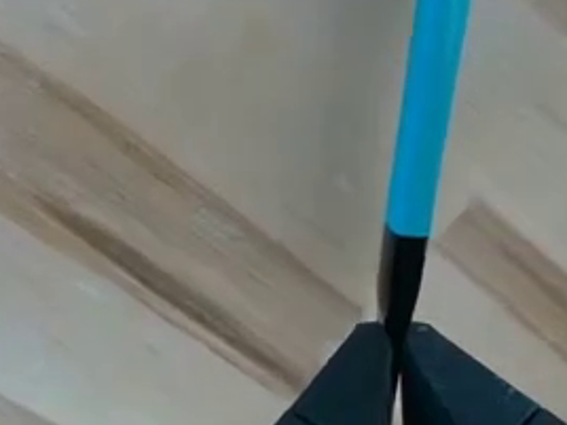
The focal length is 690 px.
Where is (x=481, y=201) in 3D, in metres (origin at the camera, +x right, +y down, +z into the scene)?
(0.034, -0.002, 0.117)

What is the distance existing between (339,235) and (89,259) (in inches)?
1.73

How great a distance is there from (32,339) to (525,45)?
10.0 centimetres

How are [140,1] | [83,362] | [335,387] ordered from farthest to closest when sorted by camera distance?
[83,362] > [140,1] > [335,387]

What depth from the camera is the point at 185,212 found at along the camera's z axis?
0.120 metres

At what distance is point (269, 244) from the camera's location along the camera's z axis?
12.1 cm

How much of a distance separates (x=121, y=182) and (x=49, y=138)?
1.3cm

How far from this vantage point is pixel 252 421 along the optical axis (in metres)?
0.135

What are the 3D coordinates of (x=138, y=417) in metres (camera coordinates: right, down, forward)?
(-0.028, 0.040, 0.136)

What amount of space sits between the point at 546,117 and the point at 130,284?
77mm

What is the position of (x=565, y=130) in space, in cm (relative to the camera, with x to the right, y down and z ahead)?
(4.7, -1.4, 11.1)

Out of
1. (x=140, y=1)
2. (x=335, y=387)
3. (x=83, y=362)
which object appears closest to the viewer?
(x=335, y=387)

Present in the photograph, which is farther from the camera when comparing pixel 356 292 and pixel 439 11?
pixel 356 292

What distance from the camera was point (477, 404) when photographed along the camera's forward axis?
0.074 m

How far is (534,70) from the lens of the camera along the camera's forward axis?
0.108m

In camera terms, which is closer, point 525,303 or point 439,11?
point 439,11

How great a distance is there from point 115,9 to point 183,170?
2.7 centimetres

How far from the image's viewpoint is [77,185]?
0.389 ft

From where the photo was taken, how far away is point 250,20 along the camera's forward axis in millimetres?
108

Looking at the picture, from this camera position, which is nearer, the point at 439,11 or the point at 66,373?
the point at 439,11

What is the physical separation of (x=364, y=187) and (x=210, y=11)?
0.037m

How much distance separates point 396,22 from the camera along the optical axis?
0.107 meters

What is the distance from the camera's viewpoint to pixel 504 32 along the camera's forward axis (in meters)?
0.106
